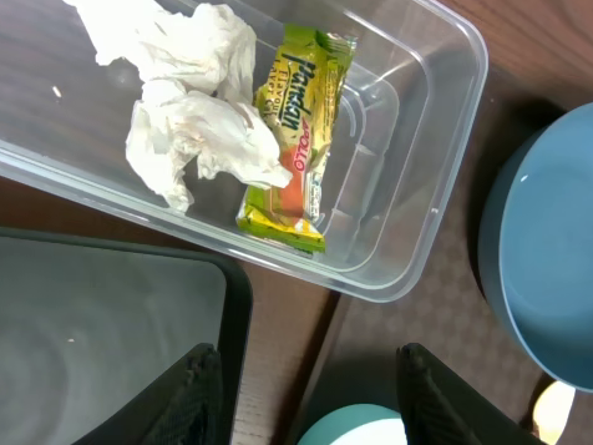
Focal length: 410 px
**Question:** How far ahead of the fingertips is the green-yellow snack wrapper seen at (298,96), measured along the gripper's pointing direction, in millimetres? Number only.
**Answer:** 169

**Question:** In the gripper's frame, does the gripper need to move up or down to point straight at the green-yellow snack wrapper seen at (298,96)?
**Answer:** up

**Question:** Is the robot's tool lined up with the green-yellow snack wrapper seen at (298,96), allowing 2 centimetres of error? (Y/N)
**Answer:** N.

